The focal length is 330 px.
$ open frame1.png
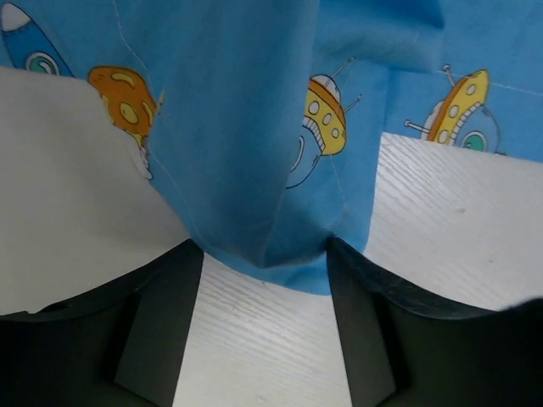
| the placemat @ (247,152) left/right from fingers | left: 0.3 centimetres |
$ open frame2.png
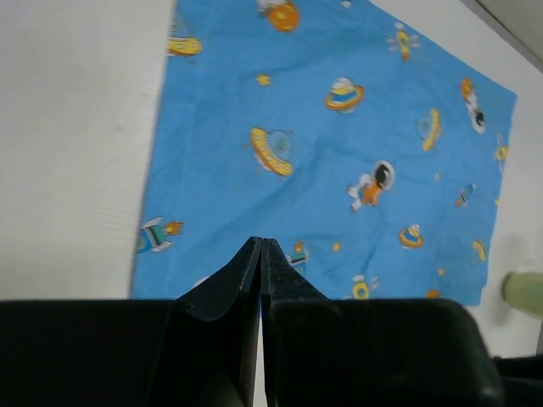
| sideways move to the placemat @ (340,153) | right: 7.9 centimetres |
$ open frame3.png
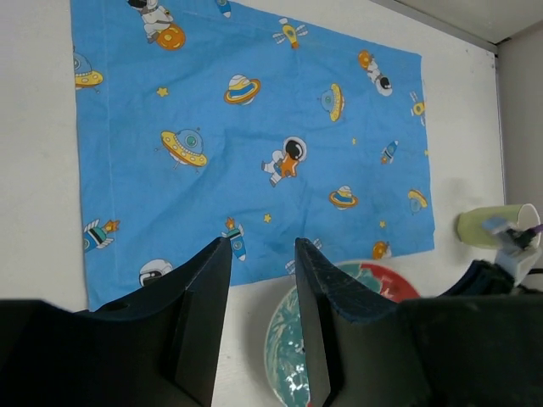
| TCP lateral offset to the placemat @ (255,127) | left: 1.6 centimetres |
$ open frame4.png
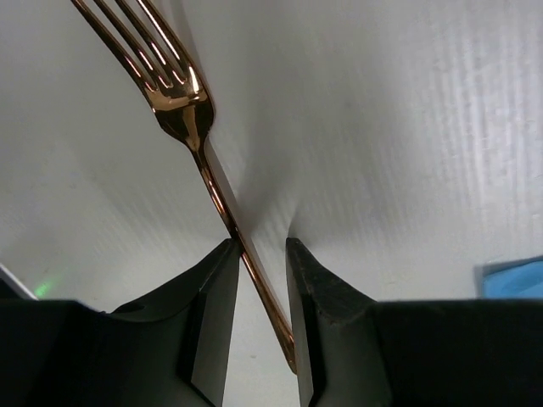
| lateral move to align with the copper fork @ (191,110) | left: 2.3 centimetres |
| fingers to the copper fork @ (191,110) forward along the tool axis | 1.7 centimetres |
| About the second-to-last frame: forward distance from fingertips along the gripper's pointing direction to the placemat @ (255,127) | 26.4 centimetres |
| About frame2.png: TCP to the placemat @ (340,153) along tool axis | 19.2 centimetres |
